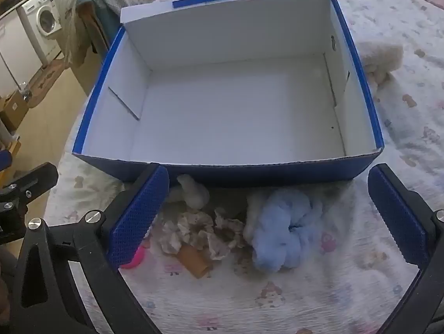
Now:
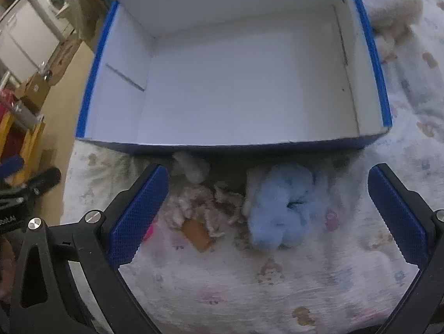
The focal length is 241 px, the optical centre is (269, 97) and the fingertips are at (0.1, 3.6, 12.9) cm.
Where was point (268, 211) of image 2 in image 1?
[271, 232]
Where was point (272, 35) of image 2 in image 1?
[266, 77]
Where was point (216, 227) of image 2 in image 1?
[217, 250]
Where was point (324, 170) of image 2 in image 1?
[318, 197]
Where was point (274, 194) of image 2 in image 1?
[276, 215]
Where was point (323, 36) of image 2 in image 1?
[313, 80]
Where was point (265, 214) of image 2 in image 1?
[268, 234]
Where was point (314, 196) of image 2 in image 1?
[311, 220]
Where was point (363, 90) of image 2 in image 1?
[353, 124]
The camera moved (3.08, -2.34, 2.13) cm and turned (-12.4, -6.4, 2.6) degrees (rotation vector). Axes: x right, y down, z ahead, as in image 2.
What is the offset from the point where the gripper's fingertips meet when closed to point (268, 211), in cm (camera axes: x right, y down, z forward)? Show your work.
In image 1: (271, 232)
Lens distortion: too large to triangulate
Depth ≈ 19.7 cm
Right of the camera ≈ -0.2 cm
Down from the camera ≈ 10.1 cm
Offset = (right, down, depth) − fingertips = (-0.2, 10.1, 19.7) − (0.1, 3.6, 12.9) = (-0.3, 6.5, 6.8) cm
Would closing now pinch that exact spot? no
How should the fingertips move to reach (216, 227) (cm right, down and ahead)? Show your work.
In image 1: (217, 250)
Lens distortion: too large to triangulate
Depth ≈ 21.3 cm
Right of the camera ≈ -5.4 cm
Down from the camera ≈ 13.0 cm
Offset = (right, down, depth) − fingertips = (-5.4, 13.0, 21.3) − (0.1, 3.6, 12.9) = (-5.5, 9.4, 8.4) cm
Would closing now pinch that exact spot? no
